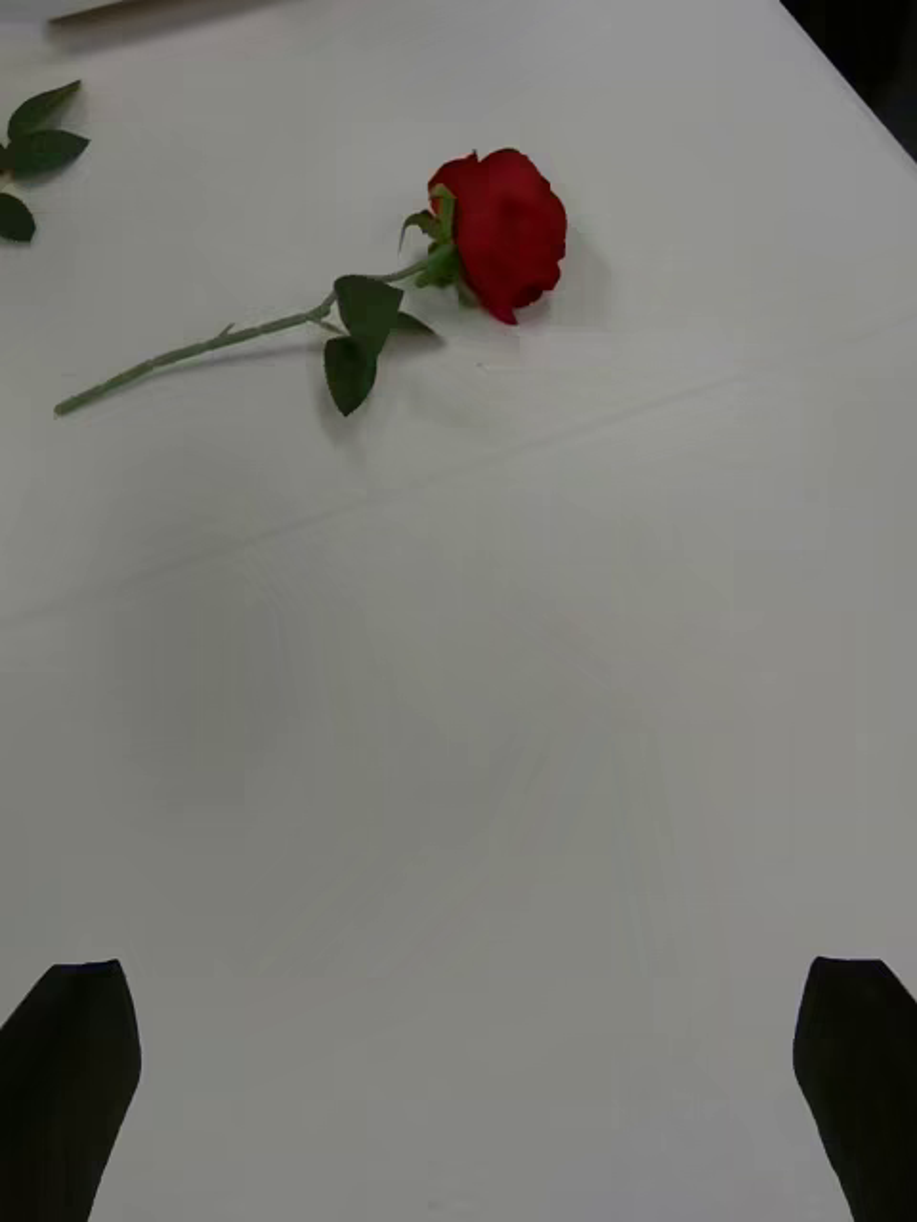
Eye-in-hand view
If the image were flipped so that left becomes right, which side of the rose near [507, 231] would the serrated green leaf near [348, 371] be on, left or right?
Right.
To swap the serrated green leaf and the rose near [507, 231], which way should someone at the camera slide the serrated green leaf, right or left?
Right.
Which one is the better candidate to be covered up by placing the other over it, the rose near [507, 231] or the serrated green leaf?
The serrated green leaf.
